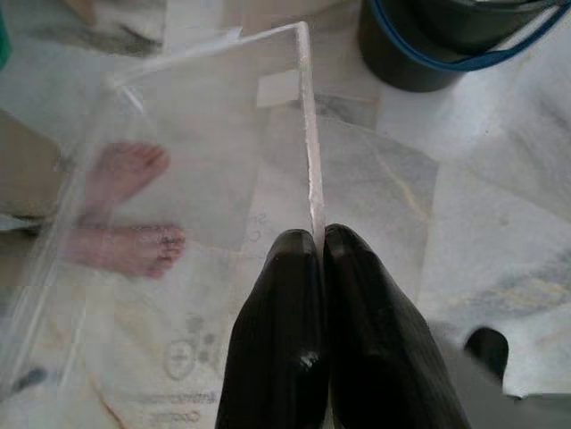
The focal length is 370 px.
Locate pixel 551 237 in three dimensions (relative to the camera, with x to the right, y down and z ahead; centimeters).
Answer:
(46.1, 4.8, 63.4)

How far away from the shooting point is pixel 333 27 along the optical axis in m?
0.72

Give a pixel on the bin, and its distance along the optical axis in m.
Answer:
[428, 54], 0.536 m

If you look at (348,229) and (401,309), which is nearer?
(401,309)

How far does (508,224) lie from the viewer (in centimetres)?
64.3

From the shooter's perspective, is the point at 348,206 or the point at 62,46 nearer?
the point at 348,206

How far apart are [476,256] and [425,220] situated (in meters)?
0.11

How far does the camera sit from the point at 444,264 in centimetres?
63.9

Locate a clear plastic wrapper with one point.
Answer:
(197, 152)

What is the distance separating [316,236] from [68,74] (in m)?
0.97

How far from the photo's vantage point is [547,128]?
0.66 meters

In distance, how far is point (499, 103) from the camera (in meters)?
0.67

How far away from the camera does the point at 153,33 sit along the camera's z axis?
30.89 inches

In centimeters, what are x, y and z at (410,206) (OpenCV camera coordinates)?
(22.1, -0.8, 65.9)

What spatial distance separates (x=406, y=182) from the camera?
0.67 meters

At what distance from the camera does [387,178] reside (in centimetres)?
66.8

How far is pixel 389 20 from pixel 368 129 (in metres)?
0.20

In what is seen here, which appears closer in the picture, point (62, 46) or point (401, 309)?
point (401, 309)

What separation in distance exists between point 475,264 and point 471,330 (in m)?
0.11
